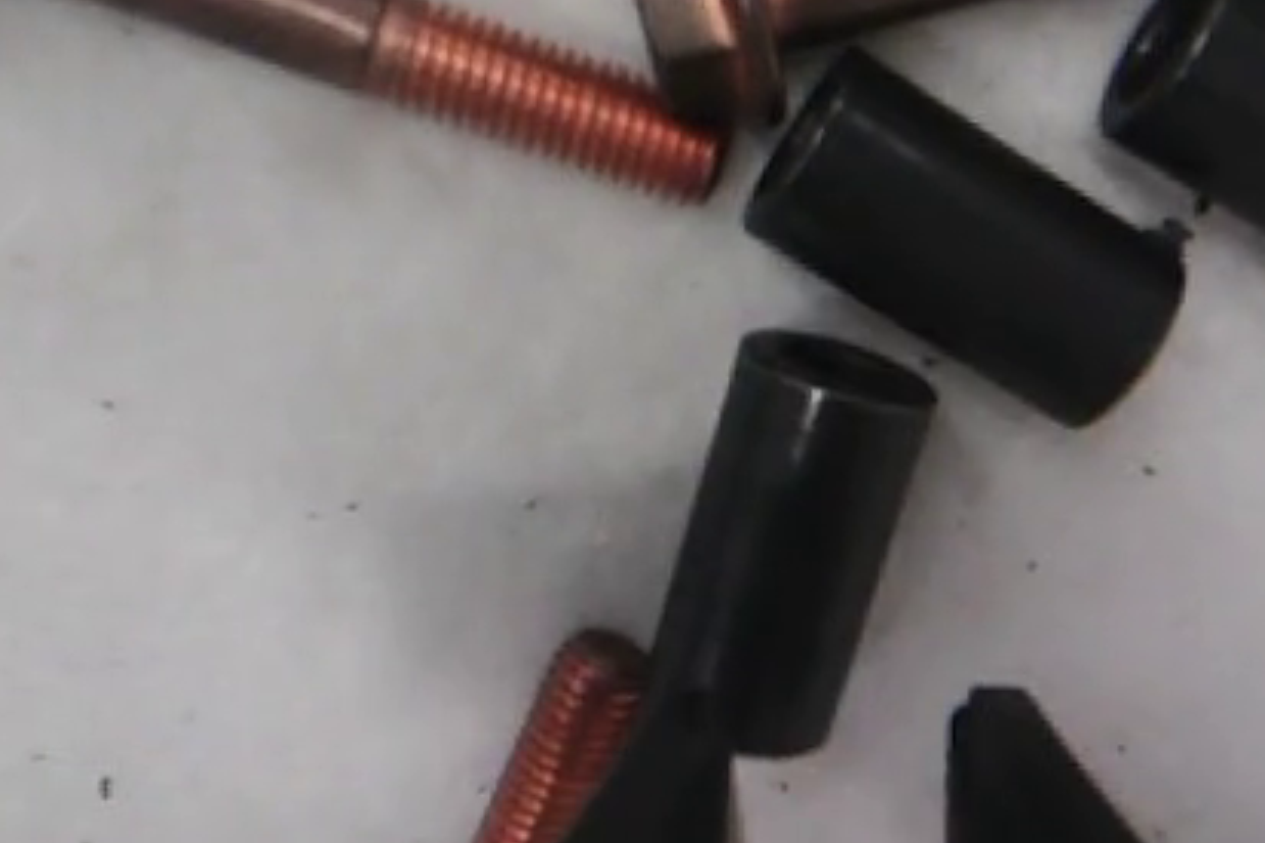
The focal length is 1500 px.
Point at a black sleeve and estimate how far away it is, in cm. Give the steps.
Position in the image: (794, 541)
Opposite edges: (690, 513), (876, 575)
Size in pixels = sqrt((876 - 690)^2 + (575 - 513)^2) = 196 px
Real size: about 1.6 cm
Distance = focal length * real size / size in pixels = 1500 * 1.6 / 196 = 12.2 cm
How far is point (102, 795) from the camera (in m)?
0.14
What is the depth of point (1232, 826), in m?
0.15
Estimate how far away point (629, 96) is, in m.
0.12
